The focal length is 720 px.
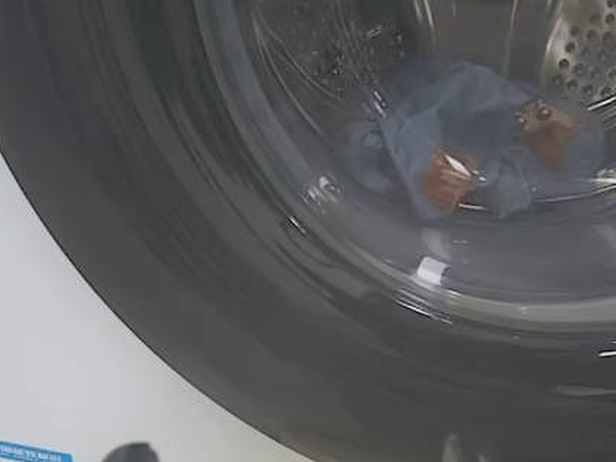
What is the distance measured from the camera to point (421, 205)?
1.198 ft

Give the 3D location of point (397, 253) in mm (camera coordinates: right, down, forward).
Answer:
(44, 12, 351)

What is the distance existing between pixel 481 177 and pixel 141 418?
231 millimetres

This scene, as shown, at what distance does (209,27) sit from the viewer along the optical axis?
0.976ft

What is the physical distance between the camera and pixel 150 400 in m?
0.399

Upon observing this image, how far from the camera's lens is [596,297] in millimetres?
340

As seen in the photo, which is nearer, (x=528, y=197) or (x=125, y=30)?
(x=125, y=30)

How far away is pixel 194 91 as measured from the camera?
0.297 m

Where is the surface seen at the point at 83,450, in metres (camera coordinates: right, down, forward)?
(-0.137, 0.134, 0.427)

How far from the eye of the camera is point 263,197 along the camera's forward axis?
1.062 feet

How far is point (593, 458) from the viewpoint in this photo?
32.8cm

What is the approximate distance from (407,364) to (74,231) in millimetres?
159

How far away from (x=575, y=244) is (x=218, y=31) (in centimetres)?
19.5

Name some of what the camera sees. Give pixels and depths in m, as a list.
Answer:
- washing machine door [541,287]: 0.348 m

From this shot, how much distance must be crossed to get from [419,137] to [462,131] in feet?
0.082

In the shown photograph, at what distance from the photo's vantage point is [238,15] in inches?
12.08
